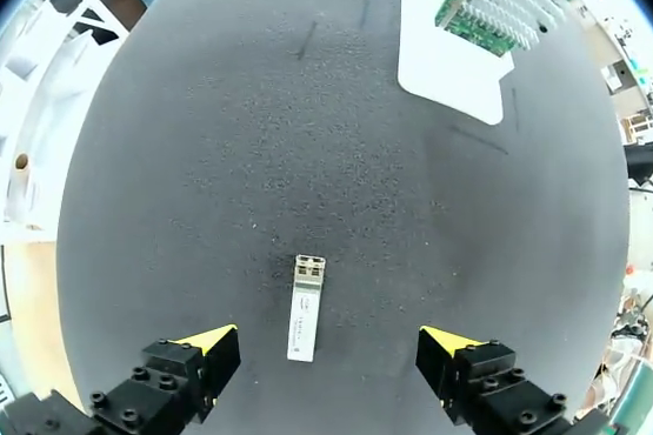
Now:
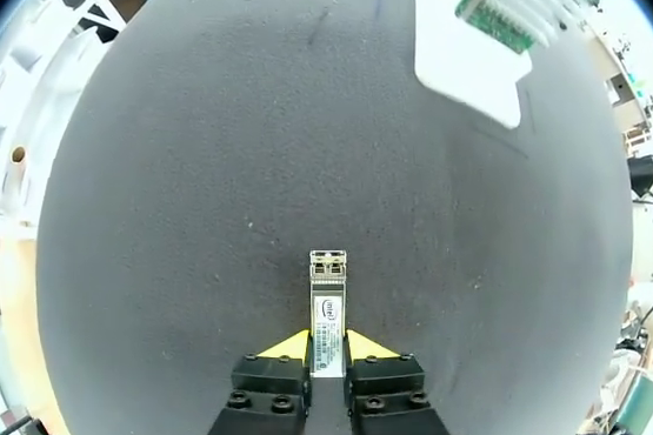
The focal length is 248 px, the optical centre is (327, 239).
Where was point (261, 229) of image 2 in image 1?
[263, 229]
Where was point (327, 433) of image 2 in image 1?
[324, 409]
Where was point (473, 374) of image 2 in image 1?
hidden
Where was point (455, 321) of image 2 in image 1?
[436, 308]
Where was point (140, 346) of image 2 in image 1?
[157, 337]
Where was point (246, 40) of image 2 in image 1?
[240, 55]
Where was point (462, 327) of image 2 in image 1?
[444, 313]
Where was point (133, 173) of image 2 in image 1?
[144, 183]
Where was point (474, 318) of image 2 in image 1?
[455, 305]
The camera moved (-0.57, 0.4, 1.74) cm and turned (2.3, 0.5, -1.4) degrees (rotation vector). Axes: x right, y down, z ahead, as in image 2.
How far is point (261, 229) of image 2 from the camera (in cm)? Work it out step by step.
Same point in image 1: (263, 229)
Lens distortion: small
Corrected for the turn = (263, 229) rotated by (-2.3, -0.5, 1.4) degrees = (261, 237)
Parallax in y = 237 - 229 = 8 px, too small to triangulate
Depth ~ 10.7 cm
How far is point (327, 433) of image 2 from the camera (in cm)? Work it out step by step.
Same point in image 1: (324, 409)
Lens distortion: too large to triangulate
Depth ~ 10.6 cm
